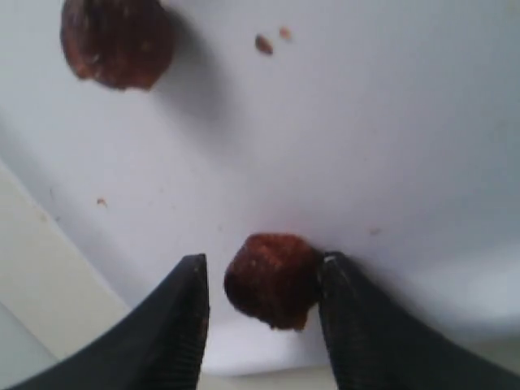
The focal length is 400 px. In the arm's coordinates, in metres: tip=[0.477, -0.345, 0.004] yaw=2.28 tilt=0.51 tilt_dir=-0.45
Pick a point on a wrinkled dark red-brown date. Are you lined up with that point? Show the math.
Wrinkled dark red-brown date: pixel (272, 280)
Spot straight below the gripper: (264, 283)
Error right in the image ≈ 0.002 m
Error up in the image ≈ 0.002 m
Image right, in the arm's axes = (cos(yaw), sin(yaw)) = (cos(2.28), sin(2.28)) = (-0.651, 0.759)
Image up, in the arm's axes = (-sin(yaw), cos(yaw)) = (-0.759, -0.651)
Move = error right · image right + error up · image up = 0.002 · (-0.651, 0.759) + 0.002 · (-0.759, -0.651) = (-0.003, 0.000) m
Target = tip + move = (0.477, -0.345) + (-0.003, 0.000) = (0.474, -0.345) m
Length of the move = √((-0.003)² + 0.000²) = 0.003 m
Lined up (within 0.02 m)? 0.003 < 0.02, so yes
